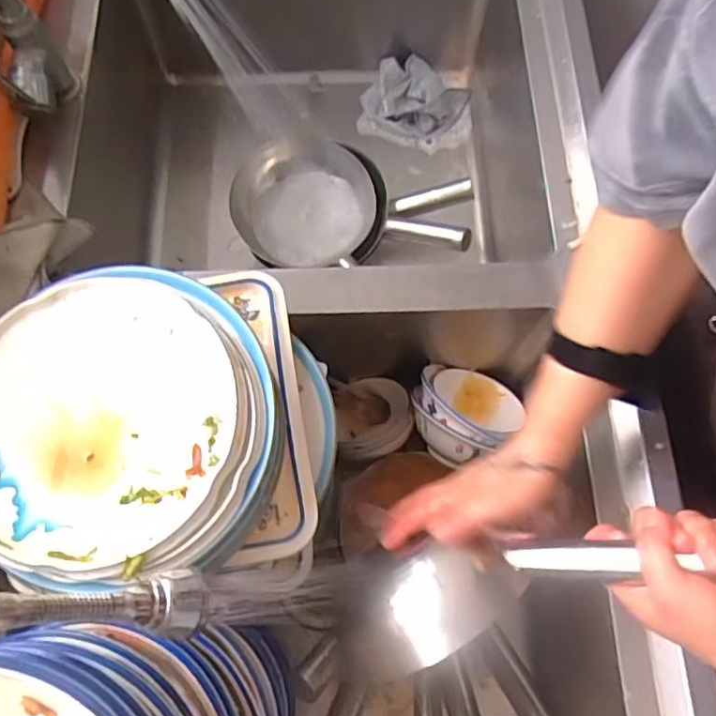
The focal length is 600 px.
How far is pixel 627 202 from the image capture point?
0.364 metres

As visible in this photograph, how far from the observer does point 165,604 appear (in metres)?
0.336

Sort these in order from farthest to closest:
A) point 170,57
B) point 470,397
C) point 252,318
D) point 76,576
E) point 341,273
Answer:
1. point 170,57
2. point 470,397
3. point 341,273
4. point 252,318
5. point 76,576

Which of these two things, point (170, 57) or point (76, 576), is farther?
point (170, 57)

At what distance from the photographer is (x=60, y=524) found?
0.406 meters

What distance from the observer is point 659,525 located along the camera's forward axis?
15.99 inches

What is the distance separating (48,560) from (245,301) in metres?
0.262

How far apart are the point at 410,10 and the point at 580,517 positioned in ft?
2.449

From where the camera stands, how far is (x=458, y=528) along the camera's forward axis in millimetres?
467

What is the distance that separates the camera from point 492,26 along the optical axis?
0.940m

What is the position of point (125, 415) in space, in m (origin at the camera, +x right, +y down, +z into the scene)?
(-0.175, 0.043, 0.440)

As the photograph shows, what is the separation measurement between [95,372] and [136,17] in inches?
23.20

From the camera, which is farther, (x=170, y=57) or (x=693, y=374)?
(x=170, y=57)

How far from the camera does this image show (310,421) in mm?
522

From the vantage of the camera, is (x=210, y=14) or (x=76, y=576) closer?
(x=76, y=576)

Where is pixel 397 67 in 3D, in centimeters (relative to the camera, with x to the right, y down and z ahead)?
(5.9, -44.1, 92.8)

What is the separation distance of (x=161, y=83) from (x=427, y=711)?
93.4 centimetres

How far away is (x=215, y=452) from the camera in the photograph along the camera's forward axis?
0.419 meters

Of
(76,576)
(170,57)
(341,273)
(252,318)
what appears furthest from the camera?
(170,57)

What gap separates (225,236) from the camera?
871 millimetres

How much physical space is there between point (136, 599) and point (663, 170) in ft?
1.219

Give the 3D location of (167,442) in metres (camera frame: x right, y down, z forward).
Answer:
(-0.139, 0.062, 0.429)

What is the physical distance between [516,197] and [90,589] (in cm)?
70.6
